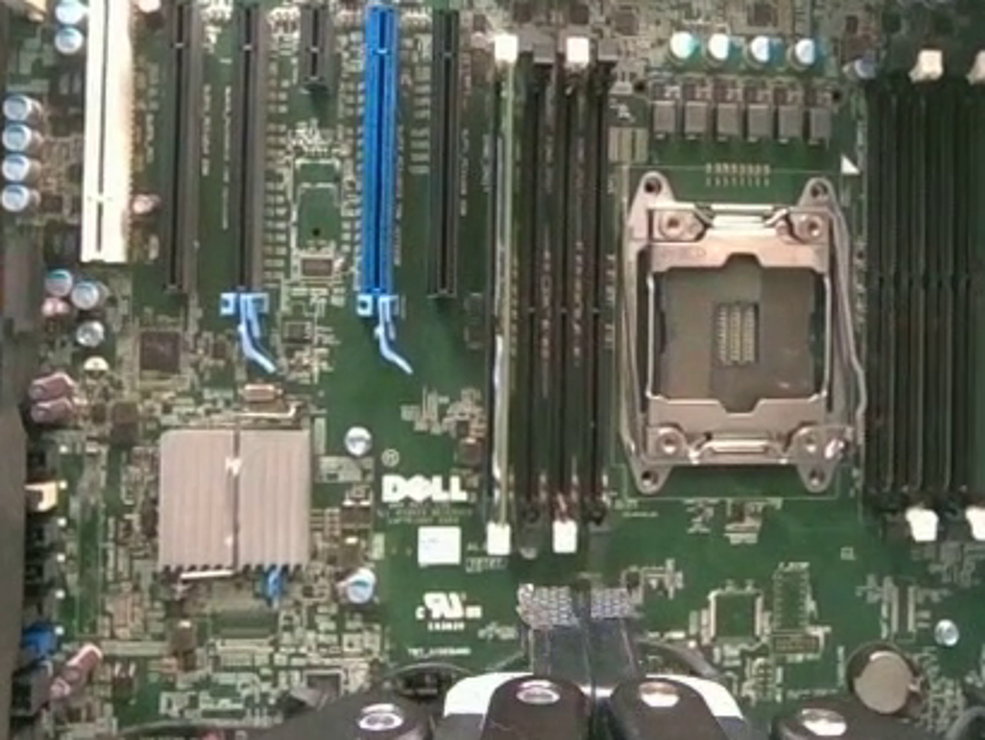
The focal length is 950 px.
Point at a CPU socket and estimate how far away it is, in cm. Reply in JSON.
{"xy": [729, 339], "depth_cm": 31.0}
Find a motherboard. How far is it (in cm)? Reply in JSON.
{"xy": [488, 267], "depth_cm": 30.5}
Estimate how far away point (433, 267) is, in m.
0.300
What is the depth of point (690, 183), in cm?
31.2
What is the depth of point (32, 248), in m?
0.283
